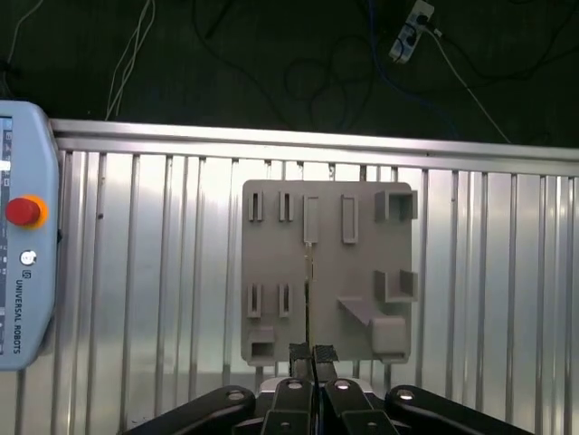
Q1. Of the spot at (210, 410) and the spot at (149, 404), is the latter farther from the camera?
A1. yes

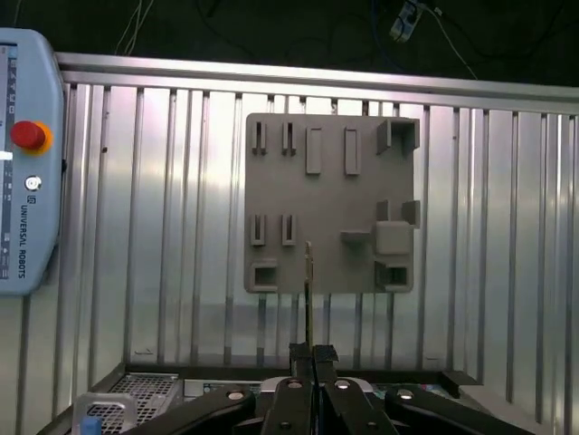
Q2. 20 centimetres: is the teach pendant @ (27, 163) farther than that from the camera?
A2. yes

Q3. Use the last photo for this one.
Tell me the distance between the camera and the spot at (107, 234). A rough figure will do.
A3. 43 centimetres.

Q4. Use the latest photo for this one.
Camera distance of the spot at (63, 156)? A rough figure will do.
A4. Estimated at 42 centimetres.

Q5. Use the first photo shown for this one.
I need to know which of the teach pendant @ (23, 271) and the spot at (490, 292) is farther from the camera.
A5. The spot at (490, 292) is deeper.

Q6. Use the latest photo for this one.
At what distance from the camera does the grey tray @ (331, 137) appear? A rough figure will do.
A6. Approximately 44 centimetres.

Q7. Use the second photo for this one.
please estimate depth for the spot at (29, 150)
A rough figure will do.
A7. 39 centimetres or so.

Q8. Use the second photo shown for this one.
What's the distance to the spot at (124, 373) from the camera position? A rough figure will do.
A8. Roughly 41 centimetres.

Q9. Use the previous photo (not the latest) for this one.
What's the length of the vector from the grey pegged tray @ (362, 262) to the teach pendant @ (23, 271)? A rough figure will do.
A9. Just about 38 centimetres.

